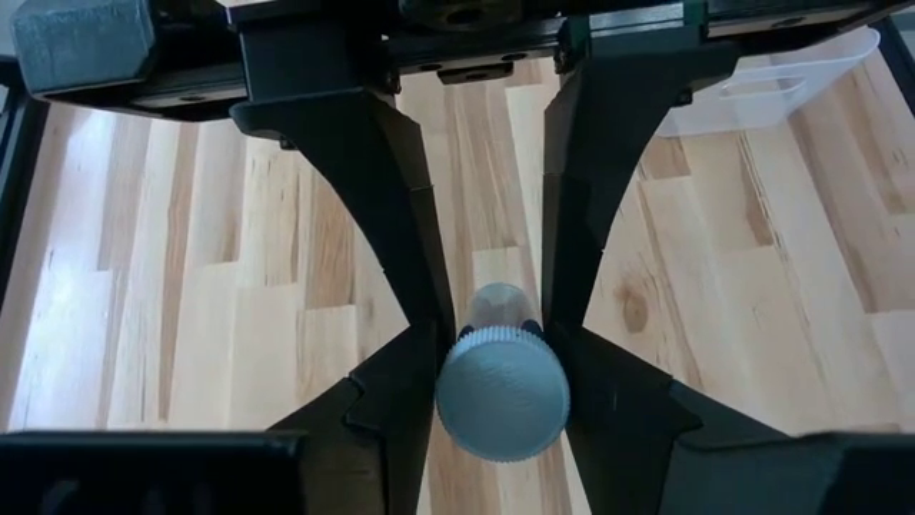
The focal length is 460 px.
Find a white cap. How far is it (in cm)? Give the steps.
Position in the image: (503, 385)
Opposite edges: (503, 326), (503, 461)
Apparent span = 461 - 326 = 135 px
True span ≈ 2.6 cm
Depth = focal length * true span / apparent span = 460 * 2.6 / 135 = 8.9 cm
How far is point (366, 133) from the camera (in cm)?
9.2
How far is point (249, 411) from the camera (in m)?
0.320
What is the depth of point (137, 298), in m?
0.352
